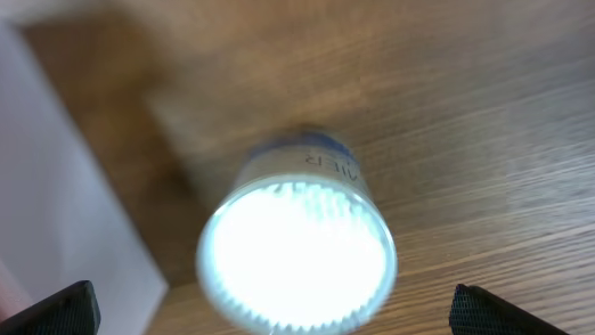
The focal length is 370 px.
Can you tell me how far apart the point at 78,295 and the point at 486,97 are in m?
0.207

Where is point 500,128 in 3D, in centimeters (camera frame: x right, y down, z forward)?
(11.4, -2.2, 21.0)

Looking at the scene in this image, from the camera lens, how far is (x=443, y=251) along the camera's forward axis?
0.792ft

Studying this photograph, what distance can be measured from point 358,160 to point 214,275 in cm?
10.7

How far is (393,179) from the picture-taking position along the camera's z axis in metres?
0.223

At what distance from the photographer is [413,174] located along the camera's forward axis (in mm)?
222

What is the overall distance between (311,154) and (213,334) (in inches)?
7.16

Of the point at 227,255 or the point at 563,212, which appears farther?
the point at 563,212

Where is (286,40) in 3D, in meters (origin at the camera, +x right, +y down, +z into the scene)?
(-0.006, -0.067, 0.195)

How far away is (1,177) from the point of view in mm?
162

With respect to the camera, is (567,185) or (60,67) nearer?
(60,67)

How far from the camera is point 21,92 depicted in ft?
0.627

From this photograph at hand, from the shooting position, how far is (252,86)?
0.204 m

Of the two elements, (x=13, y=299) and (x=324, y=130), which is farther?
(x=324, y=130)

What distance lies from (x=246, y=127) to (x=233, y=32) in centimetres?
5.2

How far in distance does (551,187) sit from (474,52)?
96 millimetres

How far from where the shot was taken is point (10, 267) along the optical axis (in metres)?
0.154

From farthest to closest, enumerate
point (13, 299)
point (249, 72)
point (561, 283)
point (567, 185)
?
point (561, 283)
point (567, 185)
point (249, 72)
point (13, 299)

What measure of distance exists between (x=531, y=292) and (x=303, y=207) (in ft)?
0.661

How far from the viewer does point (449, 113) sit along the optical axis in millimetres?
208

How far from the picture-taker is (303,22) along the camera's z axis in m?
0.191

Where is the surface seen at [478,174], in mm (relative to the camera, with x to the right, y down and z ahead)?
(106, 4, 221)

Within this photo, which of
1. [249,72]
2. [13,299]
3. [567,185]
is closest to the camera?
[13,299]
